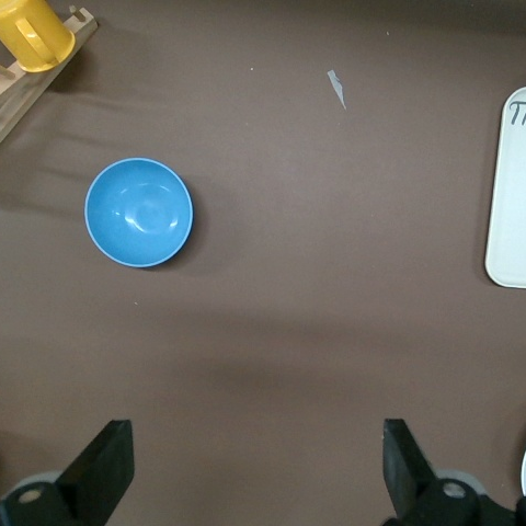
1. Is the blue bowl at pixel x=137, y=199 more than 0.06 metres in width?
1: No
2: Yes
2
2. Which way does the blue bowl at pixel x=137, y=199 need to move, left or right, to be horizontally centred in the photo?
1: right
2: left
1
